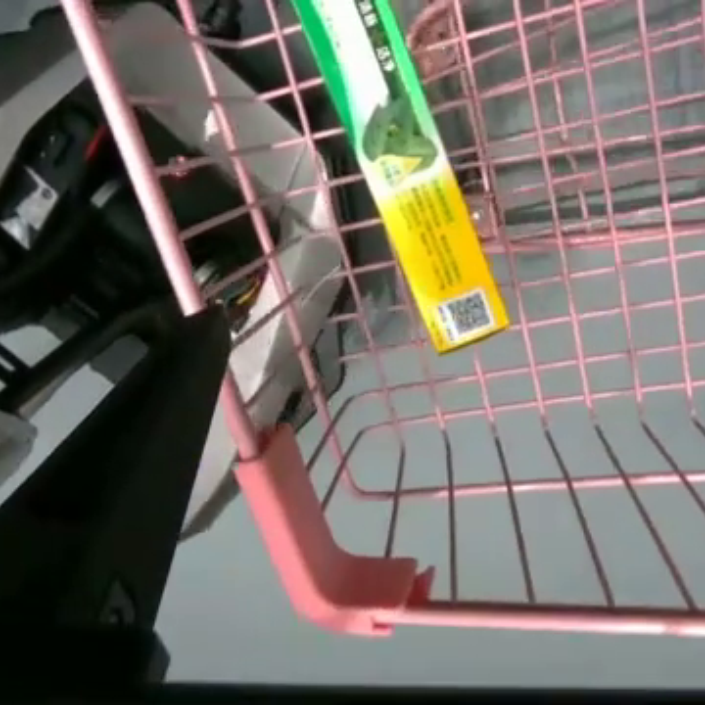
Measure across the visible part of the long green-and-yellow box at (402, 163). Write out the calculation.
Actual size ≈ 3.2 cm
Opposite edges: (365, 178), (444, 148)
Size in pixels = √((444 − 365)² + (178 − 148)²) = 85 px
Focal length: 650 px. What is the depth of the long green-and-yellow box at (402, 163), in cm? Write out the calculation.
Distance from the camera = focal length × actual size ÷ size in pixels = 650 × 3.2 ÷ 85 = 24.5 cm
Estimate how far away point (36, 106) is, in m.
0.713
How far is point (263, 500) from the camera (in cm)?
22.6
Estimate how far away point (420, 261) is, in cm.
26.0
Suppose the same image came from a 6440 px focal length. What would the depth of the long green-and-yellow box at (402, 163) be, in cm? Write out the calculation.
Distance from the camera = focal length × actual size ÷ size in pixels = 6440 × 3.2 ÷ 85 = 242.4 cm
